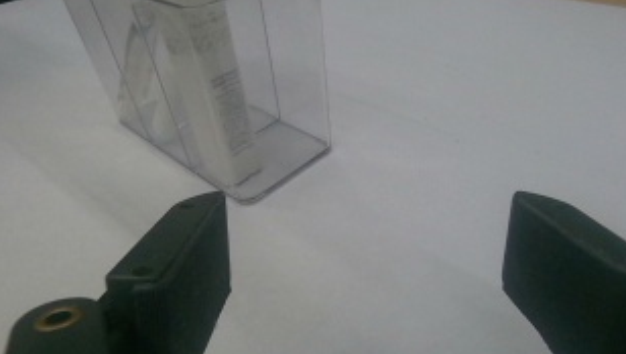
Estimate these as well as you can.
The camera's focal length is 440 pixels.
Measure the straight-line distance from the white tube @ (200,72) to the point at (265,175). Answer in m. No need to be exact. ~0.06 metres
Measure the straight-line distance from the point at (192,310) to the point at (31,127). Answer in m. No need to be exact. ~0.25 metres
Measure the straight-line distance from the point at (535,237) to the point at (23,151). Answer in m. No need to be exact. ~0.26 metres
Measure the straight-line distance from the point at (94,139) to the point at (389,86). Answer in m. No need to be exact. ~0.17 metres
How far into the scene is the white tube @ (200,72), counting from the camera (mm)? ~157 millimetres
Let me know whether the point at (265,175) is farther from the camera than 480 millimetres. no
